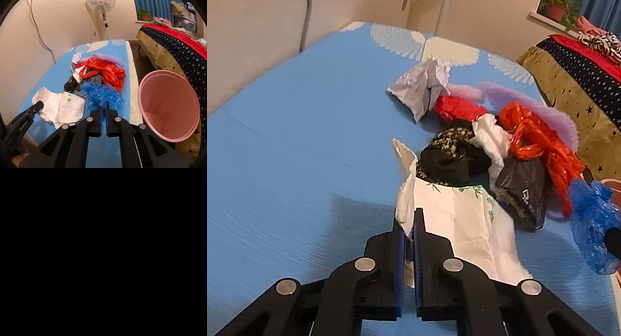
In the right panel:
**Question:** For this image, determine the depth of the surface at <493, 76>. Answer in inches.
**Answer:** Approx. 18.9 in.

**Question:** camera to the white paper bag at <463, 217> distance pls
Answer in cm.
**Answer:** Approx. 16.7 cm.

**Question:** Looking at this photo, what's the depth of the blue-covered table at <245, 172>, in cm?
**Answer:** Approx. 18.4 cm.

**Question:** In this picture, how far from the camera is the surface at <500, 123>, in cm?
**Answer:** Approx. 25.5 cm.

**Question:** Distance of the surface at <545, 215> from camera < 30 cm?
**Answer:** Yes.

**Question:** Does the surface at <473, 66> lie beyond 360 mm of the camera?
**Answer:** Yes.

